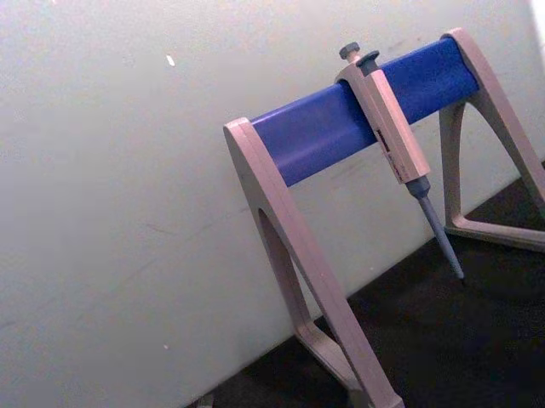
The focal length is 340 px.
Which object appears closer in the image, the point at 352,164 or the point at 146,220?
the point at 146,220

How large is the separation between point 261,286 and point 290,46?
0.28 metres

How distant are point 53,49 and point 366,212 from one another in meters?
0.38

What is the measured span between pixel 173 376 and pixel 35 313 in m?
0.17

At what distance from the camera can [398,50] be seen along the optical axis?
0.41 meters

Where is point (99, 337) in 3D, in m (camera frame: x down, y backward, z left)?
(0.152, -0.363, 0.191)

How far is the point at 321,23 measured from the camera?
1.246ft

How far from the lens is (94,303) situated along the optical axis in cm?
35.4

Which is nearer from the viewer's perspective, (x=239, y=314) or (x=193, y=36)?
(x=193, y=36)

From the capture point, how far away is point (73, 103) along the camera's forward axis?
31.5cm

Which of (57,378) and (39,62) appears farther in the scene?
(57,378)

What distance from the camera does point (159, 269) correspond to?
1.216ft

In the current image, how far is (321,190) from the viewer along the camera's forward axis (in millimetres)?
411

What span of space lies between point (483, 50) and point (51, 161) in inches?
21.36

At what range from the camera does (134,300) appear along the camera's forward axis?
1.207 ft

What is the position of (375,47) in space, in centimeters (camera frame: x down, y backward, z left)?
(-18.5, -40.6, -12.4)

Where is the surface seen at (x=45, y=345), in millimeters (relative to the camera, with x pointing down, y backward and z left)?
(153, -346, 238)

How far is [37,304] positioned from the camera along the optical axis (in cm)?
33.7

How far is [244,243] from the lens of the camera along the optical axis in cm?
39.7

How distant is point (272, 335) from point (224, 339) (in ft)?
0.20

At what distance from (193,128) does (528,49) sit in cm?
48.9
